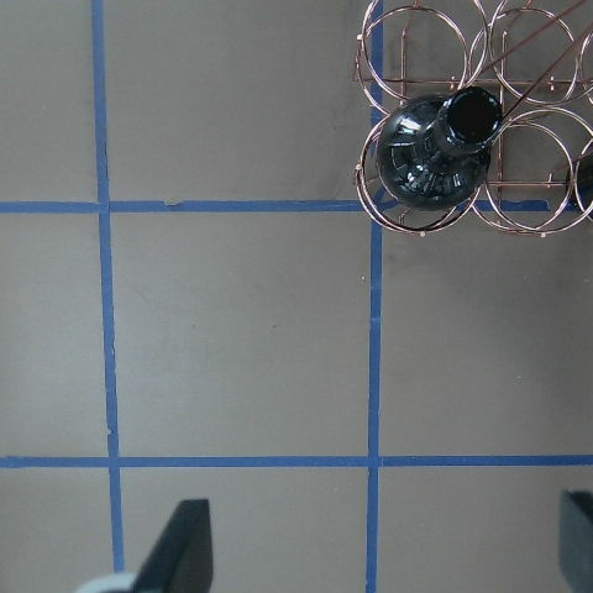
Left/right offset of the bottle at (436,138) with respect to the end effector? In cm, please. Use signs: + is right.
+3.7

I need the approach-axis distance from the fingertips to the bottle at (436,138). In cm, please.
14.0

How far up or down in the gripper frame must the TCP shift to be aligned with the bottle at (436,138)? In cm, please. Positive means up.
+12.6

